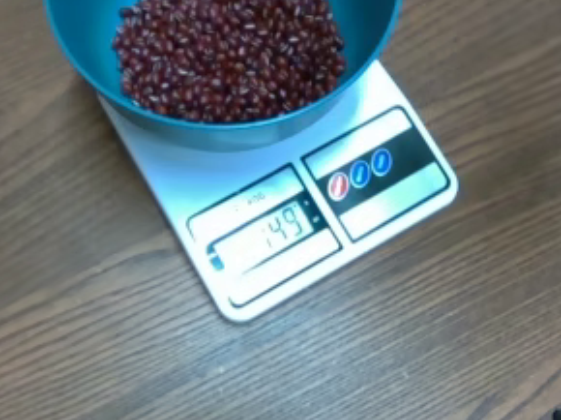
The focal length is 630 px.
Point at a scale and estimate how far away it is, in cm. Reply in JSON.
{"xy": [285, 208], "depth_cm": 34.5}
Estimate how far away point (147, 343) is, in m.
0.34
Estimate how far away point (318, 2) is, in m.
0.35
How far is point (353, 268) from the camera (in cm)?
35.4
